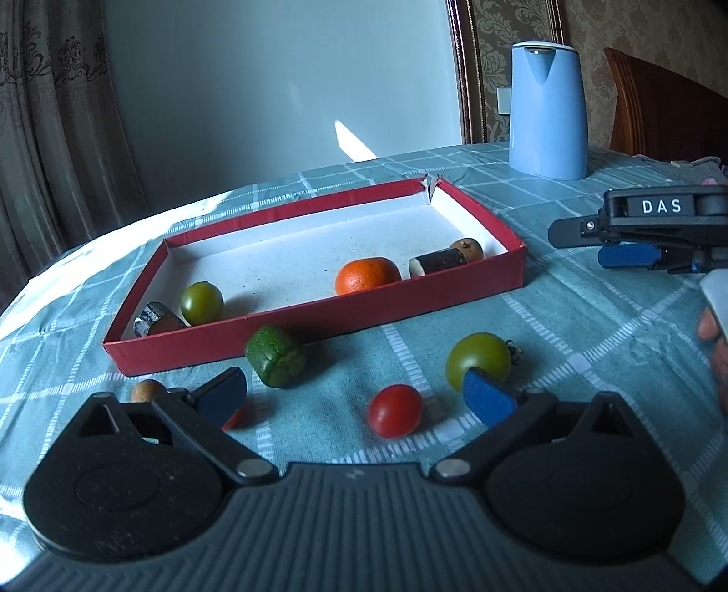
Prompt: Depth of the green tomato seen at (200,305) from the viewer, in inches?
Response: 9

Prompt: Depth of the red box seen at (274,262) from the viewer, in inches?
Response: 12

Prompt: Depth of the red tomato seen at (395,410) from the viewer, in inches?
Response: 6

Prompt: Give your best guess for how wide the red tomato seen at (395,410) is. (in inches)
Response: 1

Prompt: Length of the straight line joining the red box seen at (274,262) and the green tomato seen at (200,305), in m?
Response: 0.10

